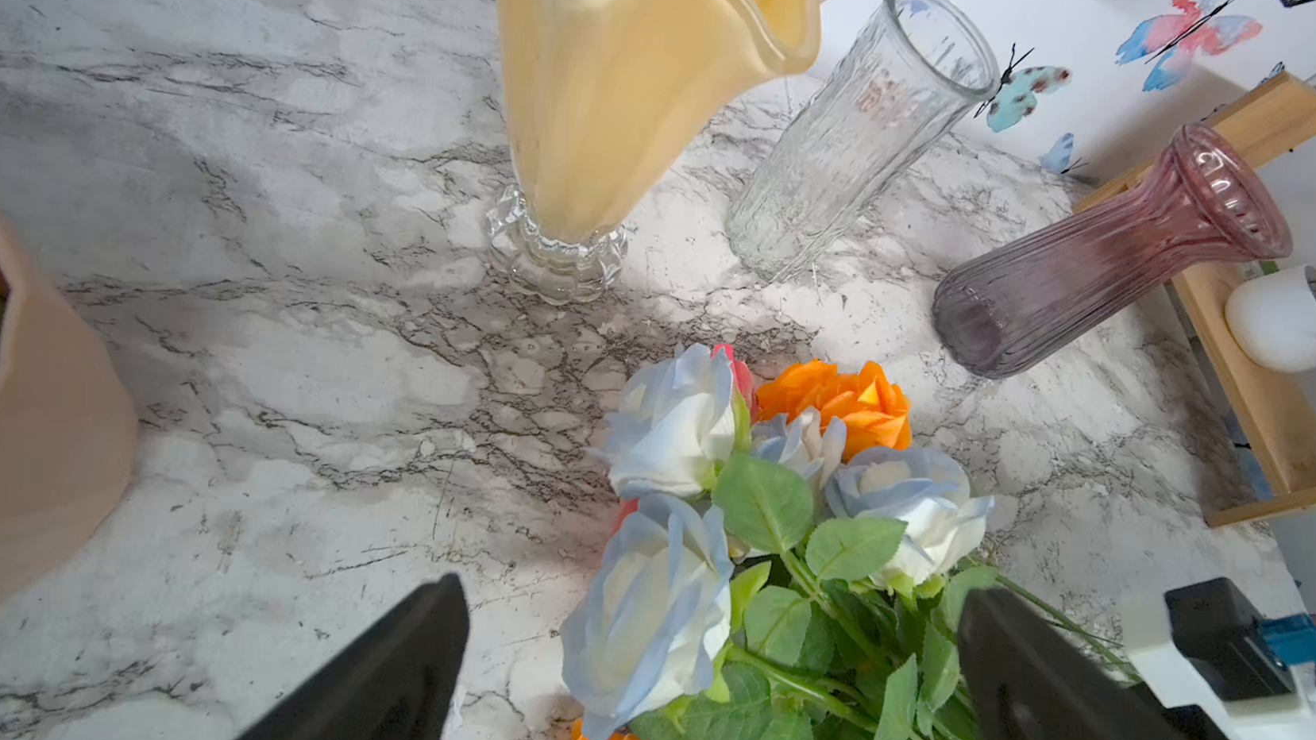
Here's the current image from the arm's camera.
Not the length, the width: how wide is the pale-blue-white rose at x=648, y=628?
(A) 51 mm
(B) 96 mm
(A) 51 mm

